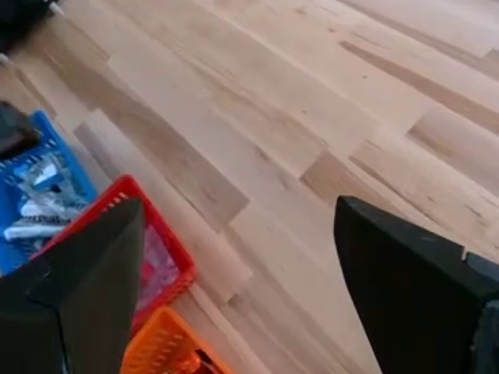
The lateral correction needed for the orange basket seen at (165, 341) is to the left.
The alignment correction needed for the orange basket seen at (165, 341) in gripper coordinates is 4.2 centimetres left and 22.3 centimetres down.
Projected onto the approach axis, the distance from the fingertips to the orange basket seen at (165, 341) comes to 18.1 centimetres.
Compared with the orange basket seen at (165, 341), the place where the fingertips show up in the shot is higher.
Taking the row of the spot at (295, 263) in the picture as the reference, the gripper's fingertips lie above it.
